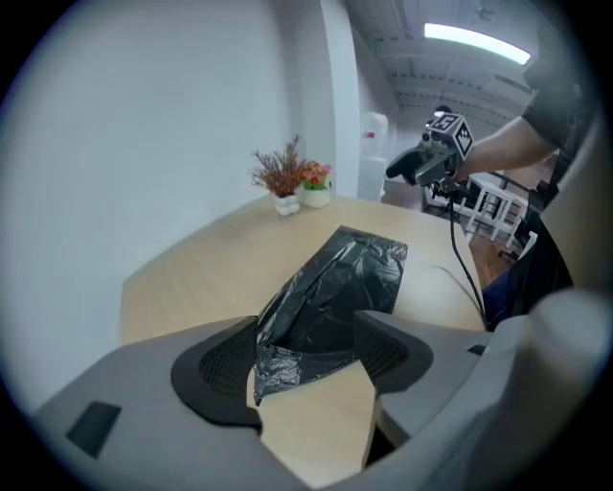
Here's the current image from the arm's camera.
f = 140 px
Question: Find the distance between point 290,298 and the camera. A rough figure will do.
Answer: Depth: 11 inches.

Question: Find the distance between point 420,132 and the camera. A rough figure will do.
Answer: Depth: 105 inches.

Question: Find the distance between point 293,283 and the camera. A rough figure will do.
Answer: Depth: 13 inches.

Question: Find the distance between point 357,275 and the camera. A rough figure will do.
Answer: Depth: 13 inches.

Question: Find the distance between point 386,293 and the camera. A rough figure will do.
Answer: Depth: 11 inches.

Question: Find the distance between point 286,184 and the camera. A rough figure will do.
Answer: Depth: 20 inches.

